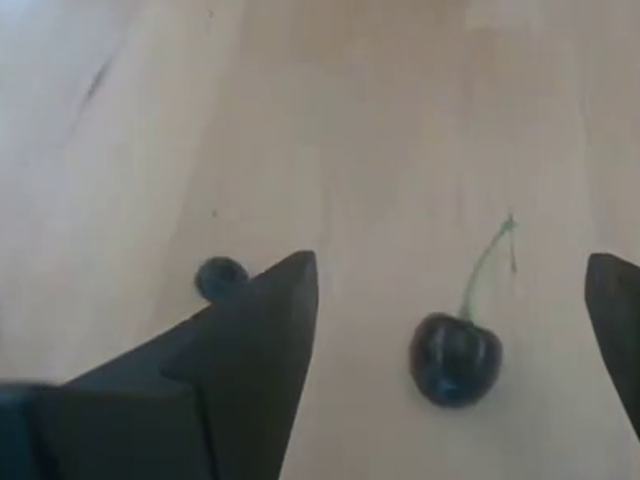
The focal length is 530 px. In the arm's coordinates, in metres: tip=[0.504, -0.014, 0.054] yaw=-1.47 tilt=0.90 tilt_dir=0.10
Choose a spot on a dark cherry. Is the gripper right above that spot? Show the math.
Dark cherry: pixel (454, 360)
Going straight down, the gripper lands at: (430, 353)
Offset right in the picture ≈ 0.007 m
Offset up in the picture ≈ -0.002 m
Picture right, in the arm's axes = (cos(yaw), sin(yaw)) = (cos(-1.47), sin(-1.47)) = (0.101, -0.995)
Picture up, in the arm's axes = (-sin(yaw), cos(yaw)) = (0.995, 0.101)
Move = offset right × picture right + offset up × picture up = 0.007 × (0.101, -0.995) + (-0.002) × (0.995, 0.101) = (-0.001, -0.007) m
Goal = tip + move = (0.504, -0.014) + (-0.001, -0.007) = (0.503, -0.021) m
Distance to move = √((-0.001)² + (-0.007)²) = 0.007 m
Lined up (within 0.02 m)? 0.007 < 0.02, so yes
